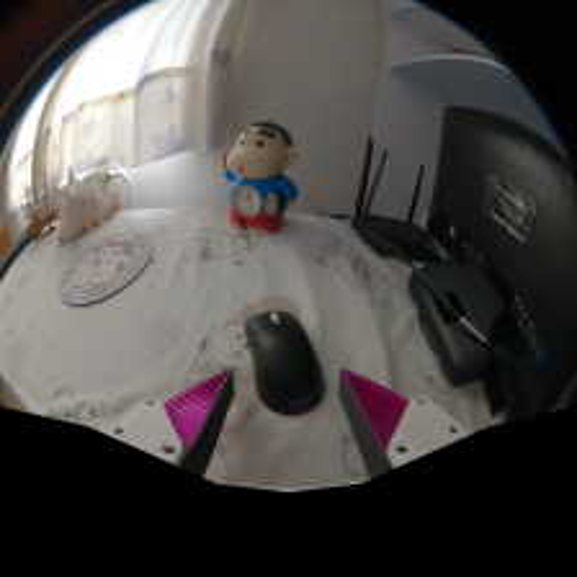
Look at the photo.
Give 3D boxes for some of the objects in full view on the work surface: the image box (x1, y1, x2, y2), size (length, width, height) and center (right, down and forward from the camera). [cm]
black computer mouse: [245, 312, 325, 415], [11.4, 6.3, 3.2], [-0.6, 7.3, 22.2] cm

